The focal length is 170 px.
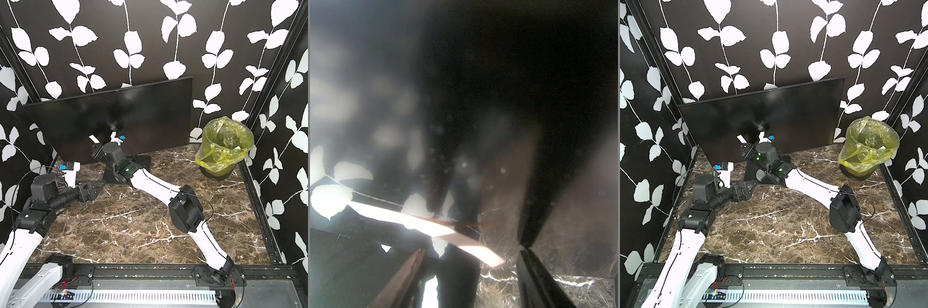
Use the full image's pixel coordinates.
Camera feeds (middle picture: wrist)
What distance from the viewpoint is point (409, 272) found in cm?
7.4

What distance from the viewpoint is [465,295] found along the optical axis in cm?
47.0

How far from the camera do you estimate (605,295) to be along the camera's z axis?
0.768ft

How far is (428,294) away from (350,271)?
19.4cm

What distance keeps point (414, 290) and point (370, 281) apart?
0.427 metres

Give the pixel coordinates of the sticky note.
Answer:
(428,223)

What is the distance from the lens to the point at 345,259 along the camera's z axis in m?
0.382

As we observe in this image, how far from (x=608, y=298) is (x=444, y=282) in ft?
1.223

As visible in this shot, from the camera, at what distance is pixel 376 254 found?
0.412 metres

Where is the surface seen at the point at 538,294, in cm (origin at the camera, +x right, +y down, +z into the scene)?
(2.9, 5.1, 6.5)

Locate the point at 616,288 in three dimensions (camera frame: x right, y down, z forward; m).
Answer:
(0.206, 0.169, 0.222)

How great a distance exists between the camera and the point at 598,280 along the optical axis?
24.5 centimetres

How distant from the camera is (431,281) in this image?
451mm

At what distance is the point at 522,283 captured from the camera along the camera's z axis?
0.083 meters
